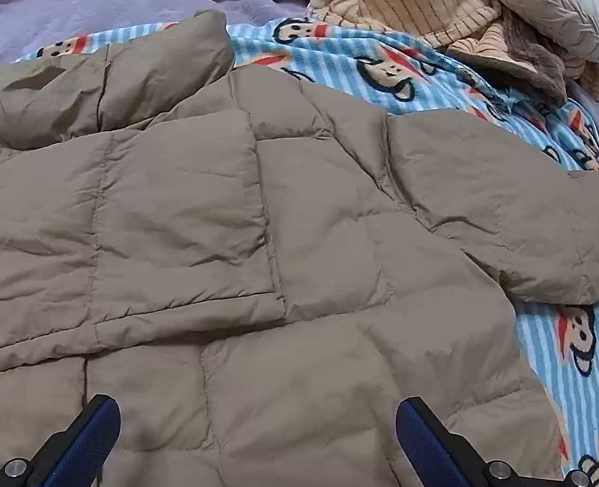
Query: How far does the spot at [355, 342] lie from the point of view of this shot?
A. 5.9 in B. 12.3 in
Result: A
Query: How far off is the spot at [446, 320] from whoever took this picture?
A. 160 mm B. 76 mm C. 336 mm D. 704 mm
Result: A
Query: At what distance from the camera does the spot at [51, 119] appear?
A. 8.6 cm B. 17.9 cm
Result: B
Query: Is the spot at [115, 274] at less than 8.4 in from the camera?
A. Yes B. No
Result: A
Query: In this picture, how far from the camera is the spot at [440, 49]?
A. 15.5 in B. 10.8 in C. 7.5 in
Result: A
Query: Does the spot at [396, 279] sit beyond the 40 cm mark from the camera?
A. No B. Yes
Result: A
